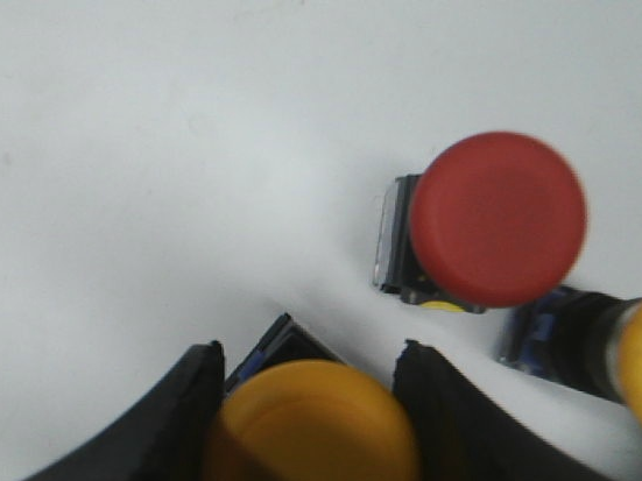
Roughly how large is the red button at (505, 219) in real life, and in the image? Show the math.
Physical span: about 3.7 cm
Opposite edges: (410, 219), (585, 219)
Span in the image = 585 - 410 = 175 px
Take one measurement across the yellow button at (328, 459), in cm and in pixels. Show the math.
Physical span: about 4.0 cm
Opposite edges: (204, 459), (418, 459)
Span in the image = 418 - 204 = 214 px
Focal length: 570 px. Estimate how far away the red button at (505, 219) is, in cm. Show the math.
Depth = focal length * physical span / span in the image = 570 * 3.7 / 175 = 12.1 cm
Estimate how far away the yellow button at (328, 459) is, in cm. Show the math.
Depth = focal length * physical span / span in the image = 570 * 4.0 / 214 = 10.7 cm
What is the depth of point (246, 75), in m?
0.197
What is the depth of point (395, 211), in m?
0.167
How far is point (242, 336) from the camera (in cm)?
19.3
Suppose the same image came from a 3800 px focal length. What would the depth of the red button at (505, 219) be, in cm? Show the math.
Depth = focal length * physical span / span in the image = 3800 * 3.7 / 175 = 80.3 cm
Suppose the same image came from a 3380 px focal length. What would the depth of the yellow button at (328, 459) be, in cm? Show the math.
Depth = focal length * physical span / span in the image = 3380 * 4.0 / 214 = 63.2 cm
